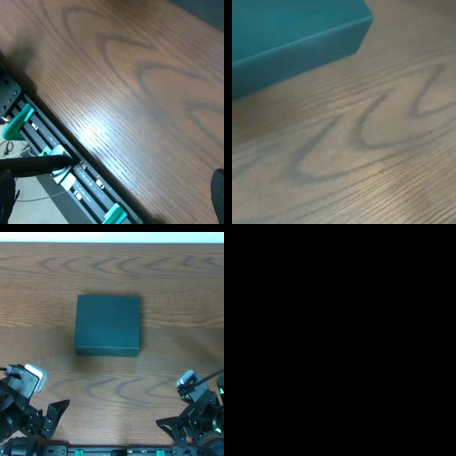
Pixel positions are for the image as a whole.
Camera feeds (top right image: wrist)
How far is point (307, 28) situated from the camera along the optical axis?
0.359 metres

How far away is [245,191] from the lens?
35.4 centimetres

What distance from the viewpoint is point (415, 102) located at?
459 millimetres

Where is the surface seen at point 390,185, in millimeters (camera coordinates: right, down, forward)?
(58, 94, 403)

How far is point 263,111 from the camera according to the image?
1.300 feet

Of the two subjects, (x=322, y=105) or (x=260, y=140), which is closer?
(x=260, y=140)

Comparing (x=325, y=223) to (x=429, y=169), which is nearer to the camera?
(x=325, y=223)

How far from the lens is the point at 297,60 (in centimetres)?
38.8

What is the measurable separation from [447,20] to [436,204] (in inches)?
11.89

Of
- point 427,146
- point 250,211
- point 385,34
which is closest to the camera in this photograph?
point 250,211

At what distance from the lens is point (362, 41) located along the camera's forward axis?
433 mm

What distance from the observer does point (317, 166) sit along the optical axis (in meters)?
0.387

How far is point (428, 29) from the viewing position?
0.518 m

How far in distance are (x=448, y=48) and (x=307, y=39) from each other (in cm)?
26.0

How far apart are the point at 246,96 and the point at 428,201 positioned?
0.269 metres

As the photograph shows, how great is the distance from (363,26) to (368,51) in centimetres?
7.9

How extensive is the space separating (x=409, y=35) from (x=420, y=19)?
4.0 cm

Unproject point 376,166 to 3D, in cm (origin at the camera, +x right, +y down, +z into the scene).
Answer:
(4.2, 7.1, 40.8)

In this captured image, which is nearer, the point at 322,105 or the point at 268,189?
the point at 268,189

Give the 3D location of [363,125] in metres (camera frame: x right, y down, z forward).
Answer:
(0.026, 0.018, 0.425)

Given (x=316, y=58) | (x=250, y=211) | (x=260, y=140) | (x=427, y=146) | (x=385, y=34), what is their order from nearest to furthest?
(x=250, y=211) → (x=260, y=140) → (x=316, y=58) → (x=427, y=146) → (x=385, y=34)

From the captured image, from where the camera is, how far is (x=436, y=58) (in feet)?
1.641

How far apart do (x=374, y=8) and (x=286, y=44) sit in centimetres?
21.4
